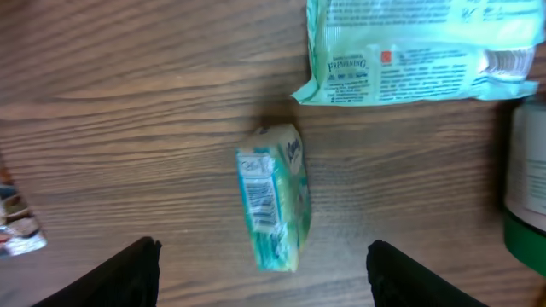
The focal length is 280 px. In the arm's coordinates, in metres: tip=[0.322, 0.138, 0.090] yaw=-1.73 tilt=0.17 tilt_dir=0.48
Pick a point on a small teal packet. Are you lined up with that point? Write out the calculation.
Small teal packet: pixel (275, 198)
Going straight down, the gripper lands at: (280, 194)
Gap right in the image: about -0.003 m
Gap up in the image: about -0.002 m
Image right, in the arm's axes = (cos(yaw), sin(yaw)) = (cos(-1.73), sin(-1.73)) = (-0.159, -0.987)
Image up, in the arm's axes = (-sin(yaw), cos(yaw)) = (0.987, -0.159)
Move = gap right * image right + gap up * image up = -0.003 * (-0.159, -0.987) + (-0.002) * (0.987, -0.159) = (-0.001, 0.003) m
Target = tip + move = (0.322, 0.138) + (-0.001, 0.003) = (0.321, 0.141) m
Length of the move = sqrt((-0.001)^2 + 0.003^2) = 0.003 m
Lined up (within 0.02 m)? 0.003 < 0.02, so yes
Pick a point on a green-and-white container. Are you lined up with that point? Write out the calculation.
Green-and-white container: pixel (528, 153)
Going straight down, the gripper lands at: (280, 194)
Gap right in the image: about 0.119 m
Gap up in the image: about 0.022 m
Image right, in the arm's axes = (cos(yaw), sin(yaw)) = (cos(-1.73), sin(-1.73)) = (-0.159, -0.987)
Image up, in the arm's axes = (-sin(yaw), cos(yaw)) = (0.987, -0.159)
Move = gap right * image right + gap up * image up = 0.119 * (-0.159, -0.987) + 0.022 * (0.987, -0.159) = (0.003, -0.121) m
Target = tip + move = (0.322, 0.138) + (0.003, -0.121) = (0.325, 0.017) m
Length of the move = sqrt(0.003^2 + (-0.121)^2) = 0.121 m
Lined up (within 0.02 m)? 0.121 >= 0.02, so no
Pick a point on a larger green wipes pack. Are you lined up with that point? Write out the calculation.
Larger green wipes pack: pixel (409, 51)
Going straight down, the gripper lands at: (280, 194)
Gap right in the image: about 0.062 m
Gap up in the image: about 0.070 m
Image right, in the arm's axes = (cos(yaw), sin(yaw)) = (cos(-1.73), sin(-1.73)) = (-0.159, -0.987)
Image up, in the arm's axes = (-sin(yaw), cos(yaw)) = (0.987, -0.159)
Move = gap right * image right + gap up * image up = 0.062 * (-0.159, -0.987) + 0.070 * (0.987, -0.159) = (0.059, -0.072) m
Target = tip + move = (0.322, 0.138) + (0.059, -0.072) = (0.381, 0.066) m
Length of the move = sqrt(0.059^2 + (-0.072)^2) = 0.093 m
Lined up (within 0.02 m)? 0.093 >= 0.02, so no
